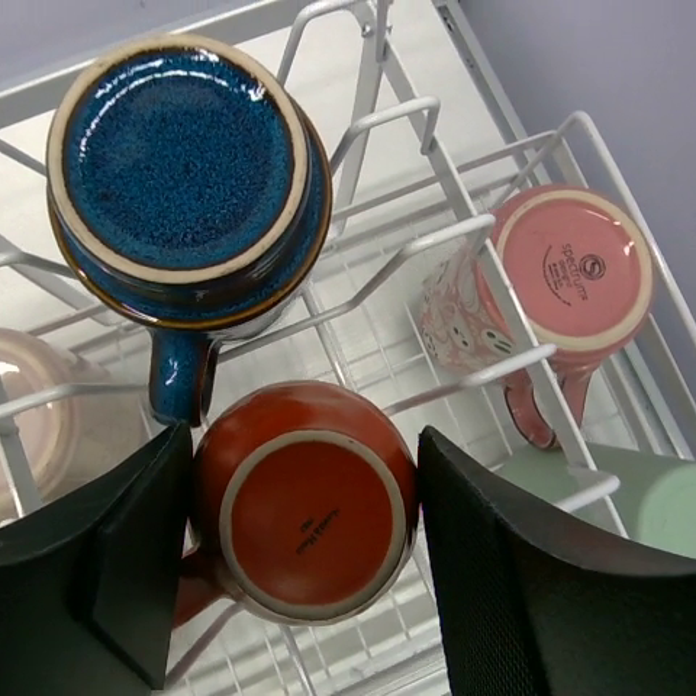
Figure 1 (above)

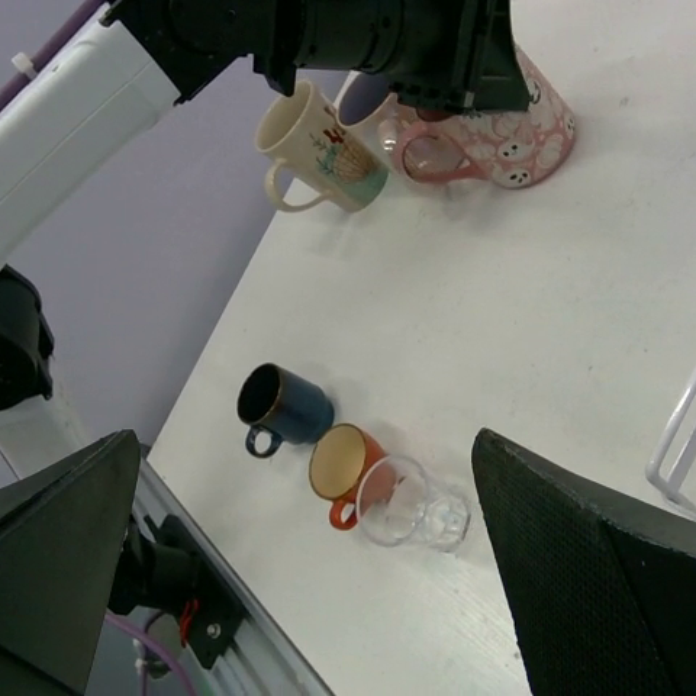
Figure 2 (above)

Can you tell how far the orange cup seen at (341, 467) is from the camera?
I'd say 46.2cm.
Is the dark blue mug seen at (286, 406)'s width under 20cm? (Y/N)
Y.
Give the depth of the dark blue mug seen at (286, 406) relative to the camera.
52.4cm from the camera.
